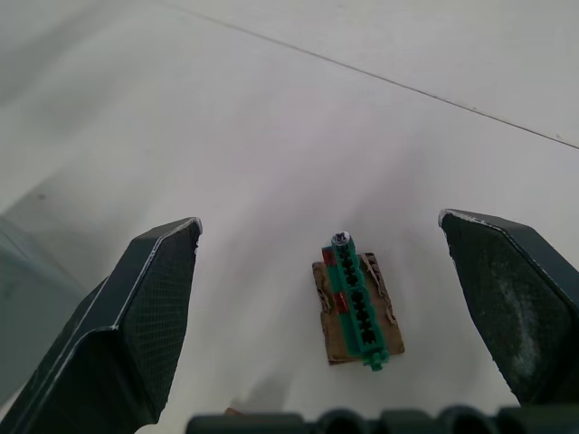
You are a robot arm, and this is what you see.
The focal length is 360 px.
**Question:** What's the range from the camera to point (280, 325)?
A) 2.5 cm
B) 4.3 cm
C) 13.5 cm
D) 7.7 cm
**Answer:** C

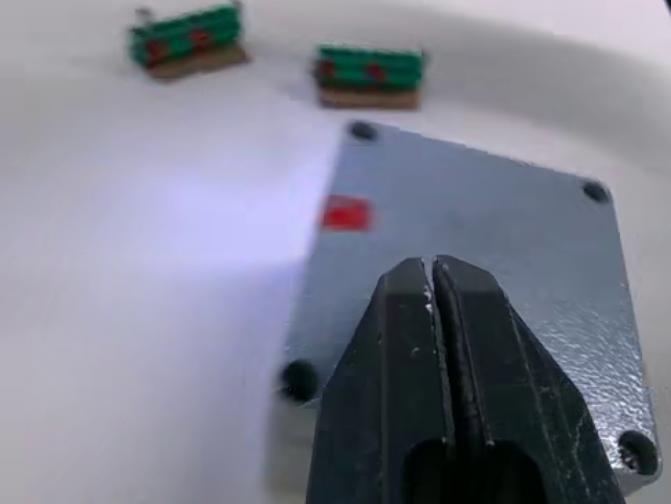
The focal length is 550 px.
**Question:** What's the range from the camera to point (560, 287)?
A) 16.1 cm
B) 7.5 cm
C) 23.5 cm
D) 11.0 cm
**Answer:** D

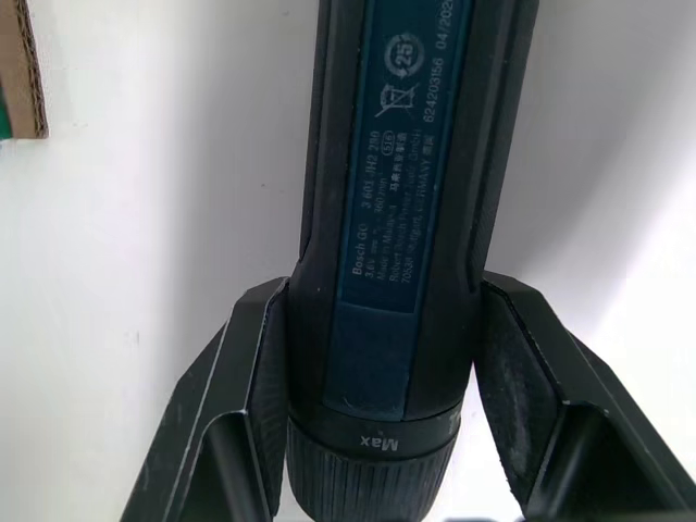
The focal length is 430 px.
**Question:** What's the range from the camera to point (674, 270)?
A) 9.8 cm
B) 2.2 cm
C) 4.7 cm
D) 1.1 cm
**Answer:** A

